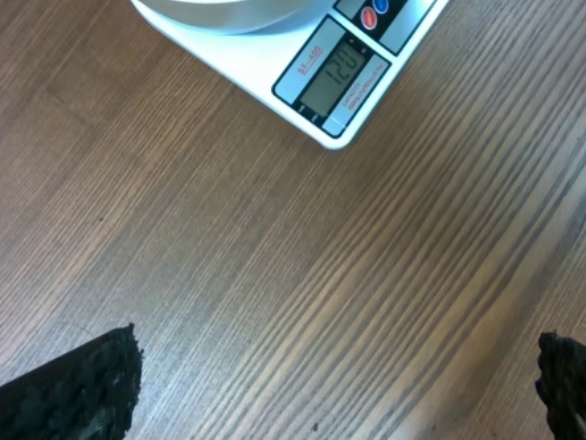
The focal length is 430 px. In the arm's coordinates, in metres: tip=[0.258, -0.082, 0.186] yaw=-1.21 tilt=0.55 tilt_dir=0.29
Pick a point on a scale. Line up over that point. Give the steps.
Scale: pixel (316, 64)
Going straight down, the gripper lands at: (334, 280)
Gap right in the image ≈ -0.013 m
Gap up in the image ≈ 0.143 m
Image right, in the arm's axes = (cos(yaw), sin(yaw)) = (cos(-1.21), sin(-1.21)) = (0.353, -0.936)
Image up, in the arm's axes = (-sin(yaw), cos(yaw)) = (0.936, 0.353)
Move = gap right · image right + gap up · image up = -0.013 · (0.353, -0.936) + 0.143 · (0.936, 0.353) = (0.129, 0.063) m
New position = tip + move = (0.258, -0.082) + (0.129, 0.063) = (0.387, -0.019) m
Length of the move = √(0.129² + 0.063²) = 0.144 m
Lined up already (within 0.02 m)? 0.144 ≥ 0.02, so no
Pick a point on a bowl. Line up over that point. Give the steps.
Bowl: pixel (234, 15)
Going straight down, the gripper lands at: (334, 280)
Gap right in the image ≈ -0.053 m
Gap up in the image ≈ 0.140 m
Image right, in the arm's axes = (cos(yaw), sin(yaw)) = (cos(-1.21), sin(-1.21)) = (0.353, -0.936)
Image up, in the arm's axes = (-sin(yaw), cos(yaw)) = (0.936, 0.353)
Move = gap right · image right + gap up · image up = -0.053 · (0.353, -0.936) + 0.140 · (0.936, 0.353) = (0.112, 0.099) m
New position = tip + move = (0.258, -0.082) + (0.112, 0.099) = (0.370, 0.017) m
Length of the move = √(0.112² + 0.099²) = 0.149 m
Lined up already (within 0.02 m)? 0.149 ≥ 0.02, so no
